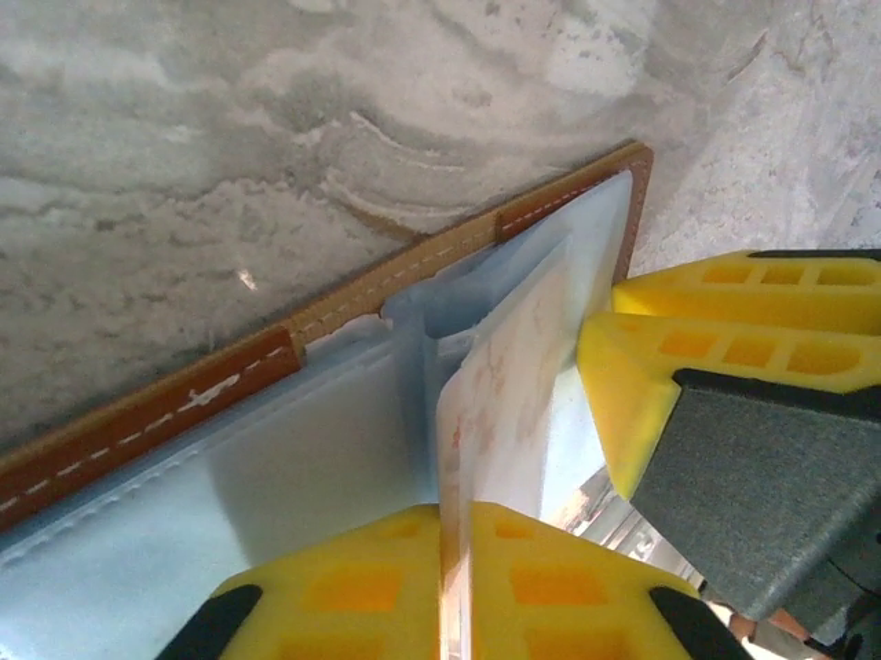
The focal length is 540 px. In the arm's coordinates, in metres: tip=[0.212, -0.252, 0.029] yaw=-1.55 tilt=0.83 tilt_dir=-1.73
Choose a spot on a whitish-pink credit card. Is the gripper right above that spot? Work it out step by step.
Whitish-pink credit card: at (503, 373)
Spot straight below the gripper: (403, 493)
Offset right in the image ~ 0.020 m
Offset up in the image ~ 0.020 m
Image right, in the arm's axes = (cos(yaw), sin(yaw)) = (cos(-1.55), sin(-1.55)) = (0.021, -1.000)
Image up, in the arm's axes = (-sin(yaw), cos(yaw)) = (1.000, 0.021)
Move = offset right * image right + offset up * image up = 0.020 * (0.021, -1.000) + 0.020 * (1.000, 0.021) = (0.020, -0.020) m
Target = tip + move = (0.212, -0.252) + (0.020, -0.020) = (0.232, -0.272) m
Distance to move = sqrt(0.020**2 + (-0.020)**2) = 0.028 m
Lined up (within 0.02 m)? 0.028 >= 0.02, so no
